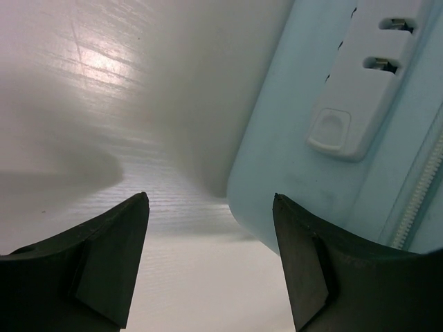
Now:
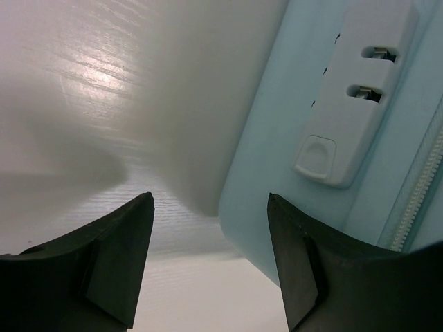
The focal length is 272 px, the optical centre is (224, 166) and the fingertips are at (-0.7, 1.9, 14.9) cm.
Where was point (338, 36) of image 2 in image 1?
[355, 10]
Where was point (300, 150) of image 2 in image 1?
[313, 123]
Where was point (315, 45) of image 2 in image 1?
[329, 21]
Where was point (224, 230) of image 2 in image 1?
[233, 212]
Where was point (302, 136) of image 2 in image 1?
[316, 110]
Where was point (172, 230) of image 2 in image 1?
[179, 211]
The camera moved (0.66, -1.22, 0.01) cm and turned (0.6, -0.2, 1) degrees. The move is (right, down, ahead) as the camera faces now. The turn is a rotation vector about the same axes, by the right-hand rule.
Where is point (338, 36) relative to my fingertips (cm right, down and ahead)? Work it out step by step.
In image 1: (355, 10)
Lens distortion: small
With the camera's turn undone = (355, 10) rotated by (-0.6, 0.2, -1) degrees = (353, 11)
Shift in y = 11 − 36 = -25 px
Pixels from centre = 11 − 166 = -155 px
Depth = (focal length × move down − pixels from centre × move ahead) ÷ shift = (272 × (-1.22) − (-155) × 0.01) ÷ (-25) = (-331.84 − (-1.55)) ÷ (-25) = -330.29 ÷ (-25) = 13.2 cm
Right of the camera = (x − centre x) × depth ÷ focal length = (338 − 224) × 13.2 ÷ 272 = 5.5 cm
Down from the camera = (y − centre y) × depth ÷ focal length = (36 − 166) × 13.2 ÷ 272 = -6.3 cm
Offset = (right, down, depth) − fingertips = (5.5, -6.3, 13.2) − (-0.7, 1.9, 14.9) = (6.2, -8.2, -1.7) cm
If I closed now, would that point be between the fingertips? no
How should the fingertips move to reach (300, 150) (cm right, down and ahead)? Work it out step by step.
In image 1: (313, 123)
Lens distortion: small
With the camera's turn undone = (313, 123) rotated by (-0.6, 0.2, -1) degrees = (313, 124)
Shift in y = 124 − 150 = -26 px
Pixels from centre = 124 − 166 = -42 px
Depth = (focal length × move down − pixels from centre × move ahead) ÷ shift = (272 × (-1.22) − (-42) × 0.01) ÷ (-26) = (-331.84 − (-0.42)) ÷ (-26) = -331.42 ÷ (-26) = 12.7 cm
Right of the camera = (x − centre x) × depth ÷ focal length = (300 − 224) × 12.7 ÷ 272 = 3.5 cm
Down from the camera = (y − centre y) × depth ÷ focal length = (150 − 166) × 12.7 ÷ 272 = -0.7 cm
Offset = (right, down, depth) − fingertips = (3.5, -0.7, 12.7) − (-0.7, 1.9, 14.9) = (4.2, -2.6, -2.2) cm
If I closed now, would that point be between the fingertips? no
